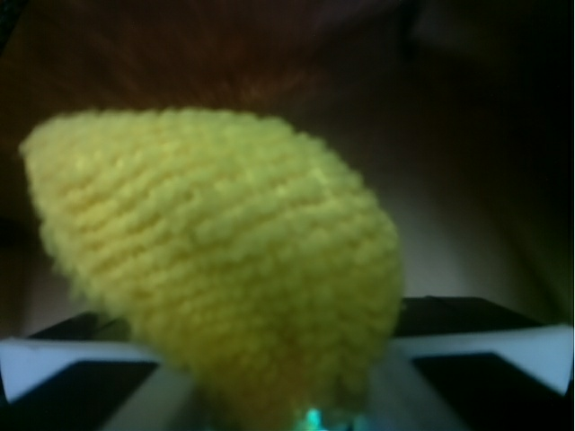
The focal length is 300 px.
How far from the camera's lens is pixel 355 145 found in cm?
9.5

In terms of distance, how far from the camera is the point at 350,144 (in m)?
0.096

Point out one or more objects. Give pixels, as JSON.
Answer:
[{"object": "yellow cloth", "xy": [216, 268]}]
